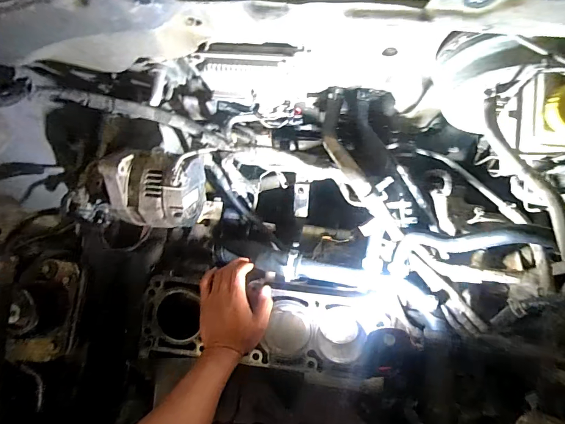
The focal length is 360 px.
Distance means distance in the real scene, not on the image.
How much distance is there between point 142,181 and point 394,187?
1.387 ft

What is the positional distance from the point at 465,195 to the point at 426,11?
527 mm

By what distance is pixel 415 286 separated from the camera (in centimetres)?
59.8

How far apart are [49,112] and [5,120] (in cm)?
9.1

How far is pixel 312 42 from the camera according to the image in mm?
571

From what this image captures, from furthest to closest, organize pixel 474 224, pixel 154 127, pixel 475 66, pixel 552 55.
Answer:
pixel 154 127 → pixel 474 224 → pixel 475 66 → pixel 552 55

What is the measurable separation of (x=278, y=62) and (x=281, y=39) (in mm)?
37

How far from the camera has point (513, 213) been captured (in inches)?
20.27

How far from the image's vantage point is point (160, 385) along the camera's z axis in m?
0.651

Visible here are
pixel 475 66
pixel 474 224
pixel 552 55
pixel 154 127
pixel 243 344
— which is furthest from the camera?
pixel 154 127

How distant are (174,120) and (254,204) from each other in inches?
10.37

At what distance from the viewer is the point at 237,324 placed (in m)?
0.555

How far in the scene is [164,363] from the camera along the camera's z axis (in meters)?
0.651

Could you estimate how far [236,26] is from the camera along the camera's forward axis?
0.515 metres

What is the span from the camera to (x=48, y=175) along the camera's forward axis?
0.597 metres

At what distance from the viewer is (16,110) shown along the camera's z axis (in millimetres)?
527

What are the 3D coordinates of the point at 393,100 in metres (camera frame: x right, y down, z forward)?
(0.207, -0.206, 0.648)

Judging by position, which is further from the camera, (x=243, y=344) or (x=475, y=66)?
(x=243, y=344)

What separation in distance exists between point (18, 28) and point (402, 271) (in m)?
0.633

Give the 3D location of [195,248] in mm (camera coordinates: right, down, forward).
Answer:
(-167, 72, 701)

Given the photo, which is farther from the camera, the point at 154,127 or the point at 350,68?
the point at 154,127

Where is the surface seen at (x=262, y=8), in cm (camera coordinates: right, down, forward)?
(-2.0, -21.2, 36.8)
